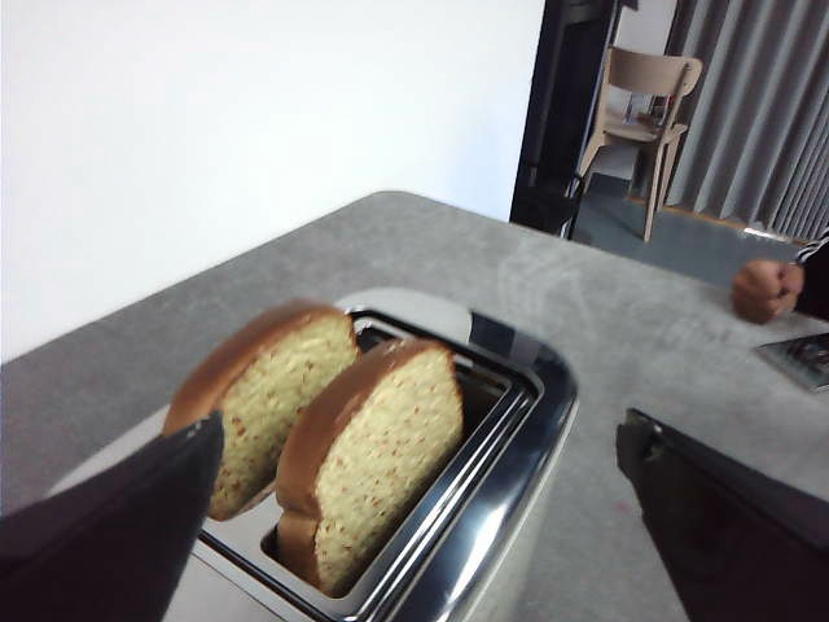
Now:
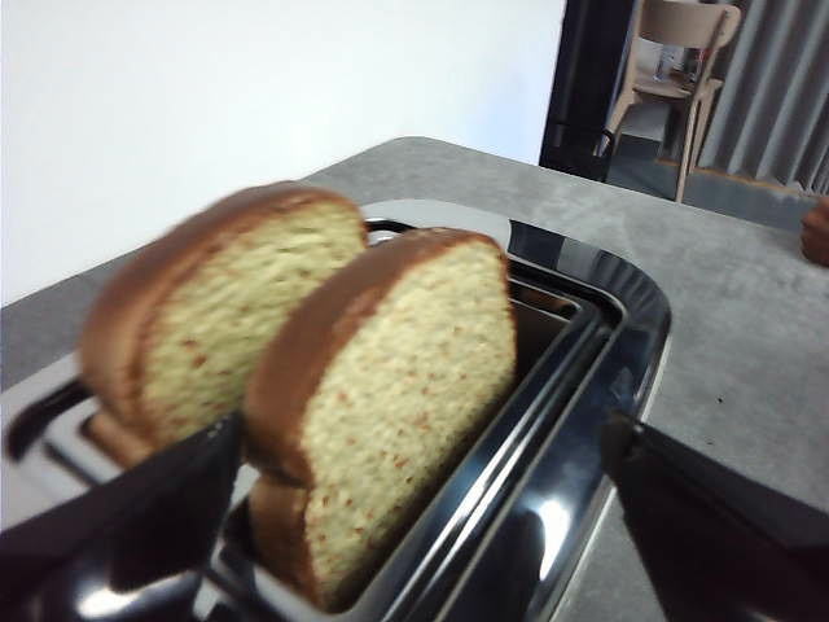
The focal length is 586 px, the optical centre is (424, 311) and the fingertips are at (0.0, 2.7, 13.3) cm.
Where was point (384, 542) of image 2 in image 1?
[365, 556]
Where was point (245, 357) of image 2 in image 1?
[269, 425]
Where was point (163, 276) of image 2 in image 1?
[223, 378]
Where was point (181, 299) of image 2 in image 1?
[234, 393]
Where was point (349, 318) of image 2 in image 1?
[345, 412]
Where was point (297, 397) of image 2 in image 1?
[313, 464]
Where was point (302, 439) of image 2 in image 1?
[315, 490]
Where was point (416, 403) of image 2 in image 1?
[388, 461]
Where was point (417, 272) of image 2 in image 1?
[389, 377]
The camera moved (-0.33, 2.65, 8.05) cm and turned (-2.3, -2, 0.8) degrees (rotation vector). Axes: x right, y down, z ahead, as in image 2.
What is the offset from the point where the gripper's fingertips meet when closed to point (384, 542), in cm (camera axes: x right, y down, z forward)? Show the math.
Match in image 1: (365, 556)
Lens distortion: small
Without the rotation = (365, 556) rotated by (2.3, 2, -0.8) degrees = (390, 529)
Disparity in y = 529 − 542 = -13 px
Pixels from centre = 529 − 311 = 218 px
Depth = (focal length × move down − pixels from centre × move ahead) ÷ disparity = (586 × 2.65 − 218 × 8.05) ÷ (-13) = (1552.9 − 1754.9) ÷ (-13) = -202 ÷ (-13) = 15.5 cm
Right of the camera = (x − centre x) × depth ÷ focal length = (384 − 424) × 15.5 ÷ 586 = -1.1 cm
Down from the camera = (y − centre y) × depth ÷ focal length = (542 − 311) × 15.5 ÷ 586 = 6.1 cm
From the fingertips = (right, down, depth) − fingertips = (-1.1, 6.1, 15.5) − (0.0, 2.7, 13.3) = (-1.1, 3.4, 2.2) cm
Would closing now pinch that exact spot? no
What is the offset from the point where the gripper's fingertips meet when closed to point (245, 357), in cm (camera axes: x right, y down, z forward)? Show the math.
Match in image 1: (269, 425)
Lens distortion: small
Without the rotation = (269, 425) rotated by (2.3, 2, -0.8) degrees = (293, 402)
Disparity in x = 293 − 245 = 48 px
Pixels from centre = 293 − 424 = -131 px
Depth = (focal length × move right − pixels from centre × move ahead) ÷ disparity = (586 × (-0.33) − (-131) × 8.05) ÷ 48 = (-193.38 − (-1054.55)) ÷ 48 = 861.17 ÷ 48 = 17.9 cm
Right of the camera = (x − centre x) × depth ÷ focal length = (245 − 424) × 17.9 ÷ 586 = -5.5 cm
Down from the camera = (y − centre y) × depth ÷ focal length = (357 − 311) × 17.9 ÷ 586 = 1.4 cm
From the fingertips = (right, down, depth) − fingertips = (-5.5, 1.4, 17.9) − (0.0, 2.7, 13.3) = (-5.5, -1.3, 4.6) cm
Would closing now pinch that exact spot? no
